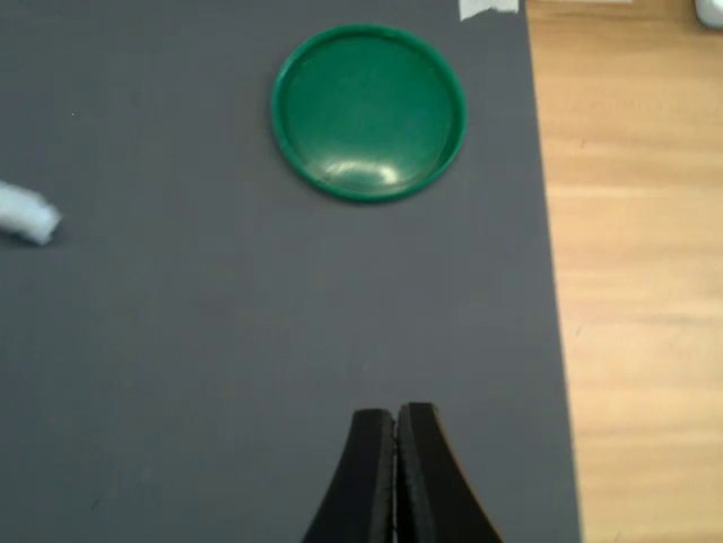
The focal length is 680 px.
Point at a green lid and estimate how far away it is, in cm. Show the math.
Location: (368, 110)
Opposite edges: (271, 113), (465, 113)
Size in pixels = 465 − 271 = 194 px
True size ≈ 8.9 cm
Depth = focal length × true size / size in pixels = 680 × 8.9 / 194 = 31.2 cm
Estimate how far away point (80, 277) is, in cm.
28.3
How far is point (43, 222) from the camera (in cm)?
27.0
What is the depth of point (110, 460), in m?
0.262
